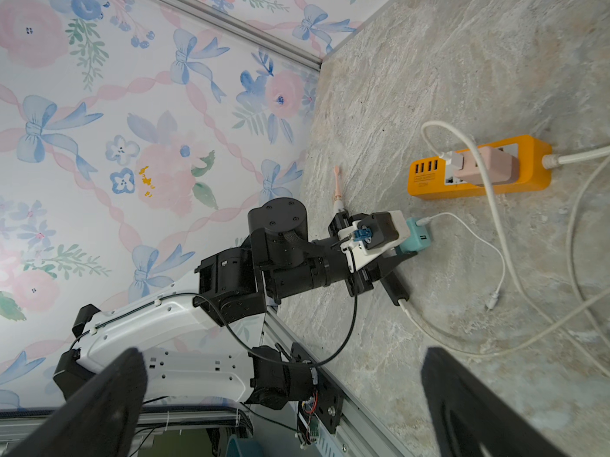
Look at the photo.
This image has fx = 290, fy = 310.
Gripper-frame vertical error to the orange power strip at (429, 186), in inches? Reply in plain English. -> The gripper's vertical error to the orange power strip at (429, 186), expressed in its own frame, is 3.0 inches down.
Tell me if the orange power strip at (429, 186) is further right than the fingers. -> Yes
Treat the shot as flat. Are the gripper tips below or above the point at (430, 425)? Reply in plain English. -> In the shot, the gripper tips are above the point at (430, 425).
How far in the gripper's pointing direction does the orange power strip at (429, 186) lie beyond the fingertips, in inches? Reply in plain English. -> Measured along the approach axis, the fingertips are short of the orange power strip at (429, 186) by 11.7 inches.
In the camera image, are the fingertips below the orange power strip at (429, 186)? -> Yes.
